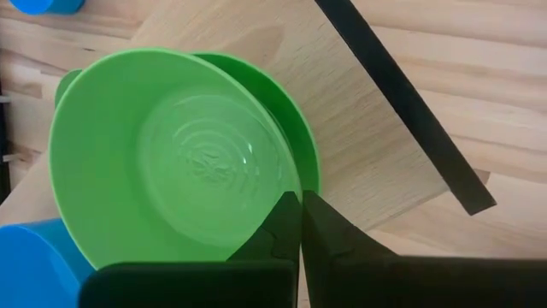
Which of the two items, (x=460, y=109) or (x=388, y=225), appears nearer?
(x=460, y=109)

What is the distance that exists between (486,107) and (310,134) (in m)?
0.211

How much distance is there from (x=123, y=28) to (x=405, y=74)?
35.6 centimetres

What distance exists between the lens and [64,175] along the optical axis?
0.444 feet

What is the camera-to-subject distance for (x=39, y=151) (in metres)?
0.480

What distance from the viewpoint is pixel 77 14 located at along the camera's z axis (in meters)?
0.390

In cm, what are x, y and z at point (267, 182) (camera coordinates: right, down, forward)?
(-0.2, 1.4, 14.5)

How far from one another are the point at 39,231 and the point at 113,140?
0.120 metres

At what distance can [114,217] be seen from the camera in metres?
0.149

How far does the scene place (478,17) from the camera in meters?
0.242

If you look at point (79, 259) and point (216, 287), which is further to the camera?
point (79, 259)

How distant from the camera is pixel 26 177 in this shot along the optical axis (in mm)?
272

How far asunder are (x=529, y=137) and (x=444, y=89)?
83mm

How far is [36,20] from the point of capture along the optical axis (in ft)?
1.376

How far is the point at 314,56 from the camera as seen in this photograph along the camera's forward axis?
0.156 metres

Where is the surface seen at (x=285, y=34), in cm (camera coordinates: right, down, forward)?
(0.8, -7.0, 16.0)
